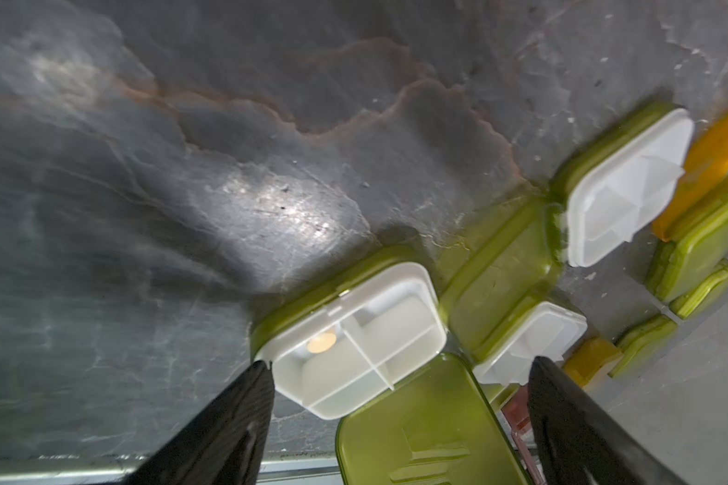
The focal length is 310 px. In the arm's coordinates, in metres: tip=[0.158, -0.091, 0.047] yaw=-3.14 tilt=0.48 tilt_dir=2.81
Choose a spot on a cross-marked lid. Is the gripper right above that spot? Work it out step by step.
Cross-marked lid: pixel (424, 441)
Spot straight below the gripper: (371, 317)
Gap right in the picture ~ 0.011 m
Gap up in the picture ~ -0.059 m
Picture right, in the arm's axes = (cos(yaw), sin(yaw)) = (cos(-3.14), sin(-3.14)) = (-1.000, -0.002)
Picture up, in the arm's axes = (-sin(yaw), cos(yaw)) = (0.002, -1.000)
Move = gap right * picture right + gap up * picture up = 0.011 * (-1.000, -0.002) + (-0.059) * (0.002, -1.000) = (-0.011, 0.059) m
Goal = tip + move = (0.158, -0.091) + (-0.011, 0.059) = (0.147, -0.032) m
Length of the move = sqrt((-0.011)**2 + 0.059**2) = 0.060 m
Lined up (within 0.02 m)? 0.060 >= 0.02, so no
